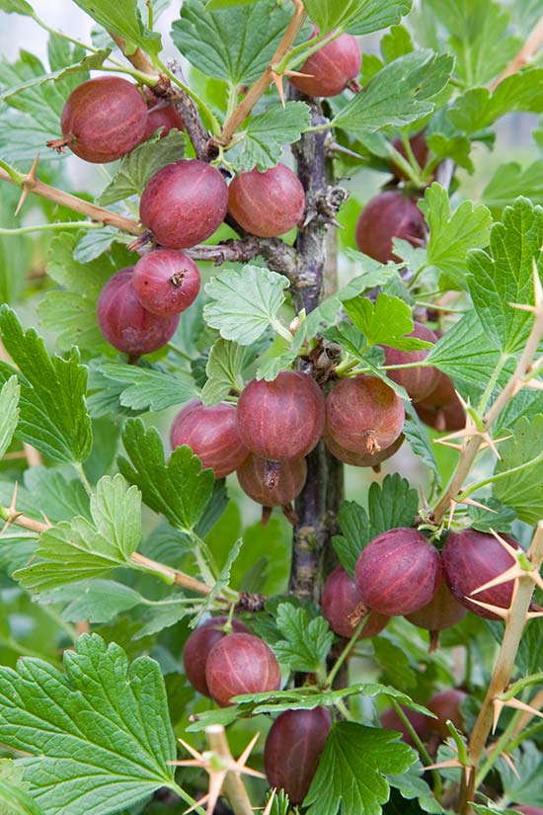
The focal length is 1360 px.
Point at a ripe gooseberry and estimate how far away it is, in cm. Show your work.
Pixel: (103, 120)
Edge pixels: (59, 151), (139, 91)
Size in pixels = √((139 − 59)² + (151 − 91)²) = 100 px
Real size ≈ 2.4 cm
Depth = focal length × real size ÷ size in pixels = 1360 × 2.4 ÷ 100 = 32.6 cm
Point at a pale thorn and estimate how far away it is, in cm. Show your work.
Pixel: (28, 178)
Edge pixels: (16, 215), (38, 153)
Size in pixels = √((38 − 16)² + (215 − 153)²) = 66 px
Real size ≈ 1.6 cm
Depth = focal length × real size ÷ size in pixels = 1360 × 1.6 ÷ 66 = 33.0 cm
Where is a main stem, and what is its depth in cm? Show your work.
Pixel: (309, 299)
Edge pixels: (313, 106), (313, 596)
Size in pixels = 596 − 106 = 490 px
Real size ≈ 13.4 cm
Depth = focal length × real size ÷ size in pixels = 1360 × 13.4 ÷ 490 = 37.2 cm
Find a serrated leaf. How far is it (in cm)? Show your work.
Pixel: (87, 540)
Edge pixels: (26, 588), (140, 497)
Size in pixels = √((140 − 26)² + (588 − 497)²) = 146 px
Real size ≈ 3.5 cm
Depth = focal length × real size ÷ size in pixels = 1360 × 3.5 ÷ 146 = 32.6 cm
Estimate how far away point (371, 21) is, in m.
0.335
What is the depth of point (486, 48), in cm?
43.7
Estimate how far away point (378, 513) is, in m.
0.356
